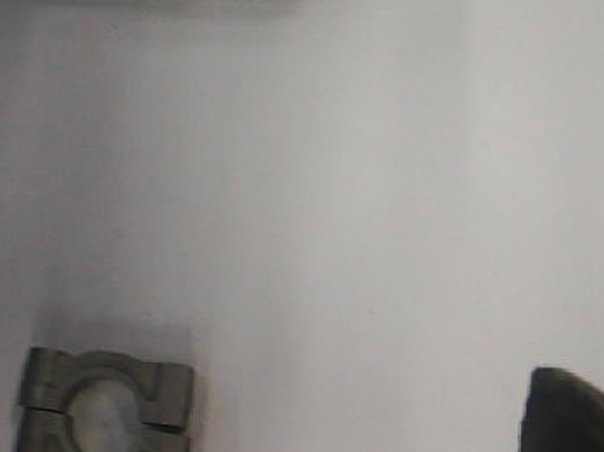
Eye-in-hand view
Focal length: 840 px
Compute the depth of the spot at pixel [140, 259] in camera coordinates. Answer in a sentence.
The spot at pixel [140, 259] appears at a camera distance of 28cm.

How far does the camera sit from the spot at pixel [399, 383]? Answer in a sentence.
The spot at pixel [399, 383] sits 27cm from the camera.

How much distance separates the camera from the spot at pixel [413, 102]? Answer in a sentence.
The distance between the lens and the spot at pixel [413, 102] is 29cm.

